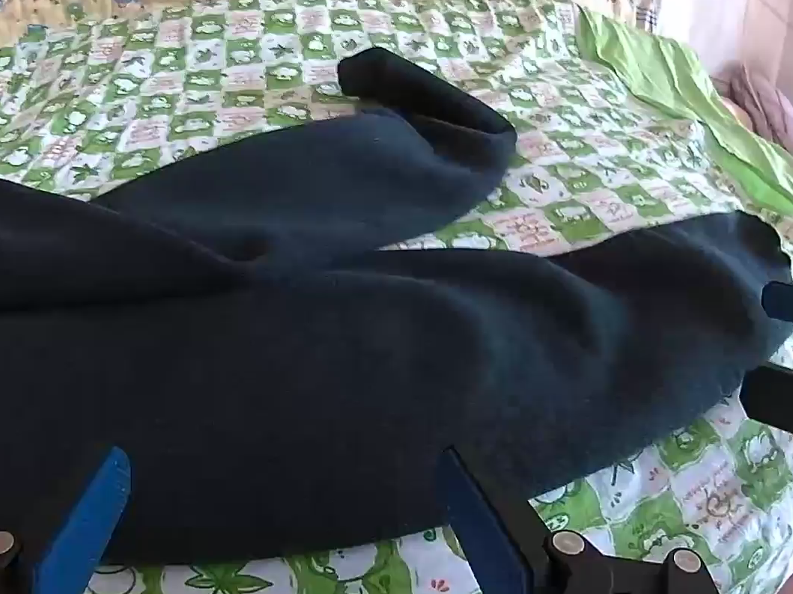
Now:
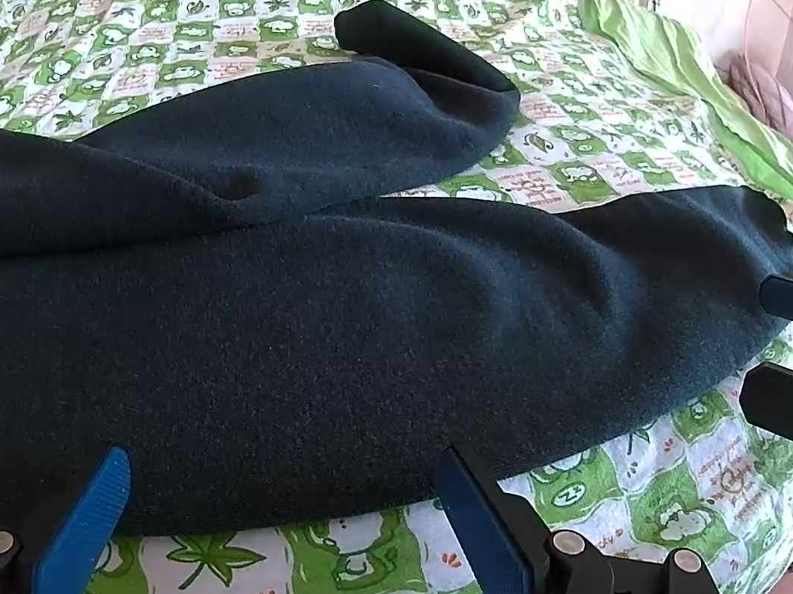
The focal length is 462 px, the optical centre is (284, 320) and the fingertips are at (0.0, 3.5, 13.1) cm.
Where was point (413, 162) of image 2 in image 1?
[412, 212]
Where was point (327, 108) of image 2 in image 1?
[330, 165]
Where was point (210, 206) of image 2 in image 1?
[221, 268]
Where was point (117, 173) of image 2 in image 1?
[134, 234]
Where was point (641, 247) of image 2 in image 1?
[630, 284]
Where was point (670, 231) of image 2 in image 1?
[660, 266]
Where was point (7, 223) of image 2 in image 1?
[32, 278]
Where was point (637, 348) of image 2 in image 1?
[623, 383]
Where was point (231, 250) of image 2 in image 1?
[241, 304]
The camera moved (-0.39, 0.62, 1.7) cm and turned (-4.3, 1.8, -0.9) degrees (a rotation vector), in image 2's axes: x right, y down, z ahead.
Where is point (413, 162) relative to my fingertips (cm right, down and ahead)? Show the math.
Match in image 1: (412, 212)
Lens distortion: too large to triangulate
Depth: about 23.5 cm
Right of the camera: about 7.1 cm
Down from the camera: about -8.7 cm
Offset = (right, down, depth) - fingertips = (7.1, -8.7, 23.5) - (0.0, 3.5, 13.1) = (7.1, -12.2, 10.4) cm
Would the fingertips close on that exact spot? no
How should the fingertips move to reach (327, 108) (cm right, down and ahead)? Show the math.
Match in image 1: (330, 165)
Lens distortion: too large to triangulate
Depth: about 23.4 cm
Right of the camera: about 2.4 cm
Down from the camera: about -11.6 cm
Offset = (right, down, depth) - fingertips = (2.4, -11.6, 23.4) - (0.0, 3.5, 13.1) = (2.4, -15.1, 10.3) cm
Would the fingertips close on that exact spot? no
